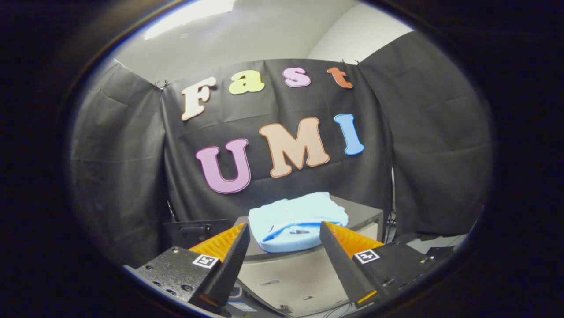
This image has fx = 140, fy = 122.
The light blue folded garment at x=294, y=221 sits 29 centimeters from the camera.
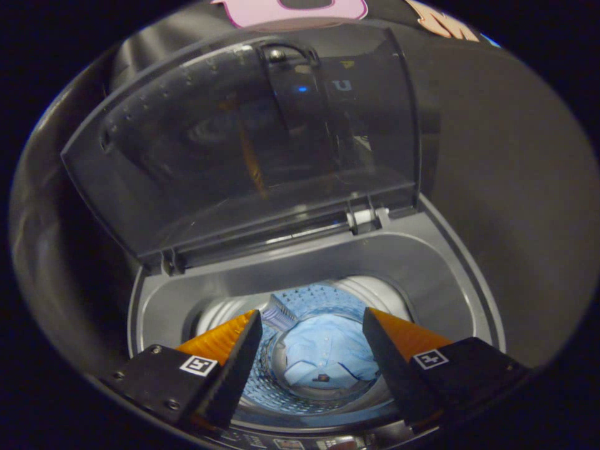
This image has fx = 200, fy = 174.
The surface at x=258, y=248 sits 19 centimeters from the camera.
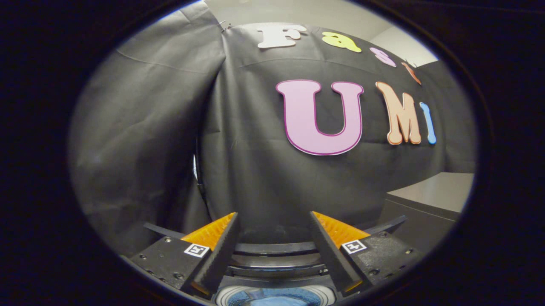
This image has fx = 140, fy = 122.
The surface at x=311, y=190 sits 35 centimeters from the camera.
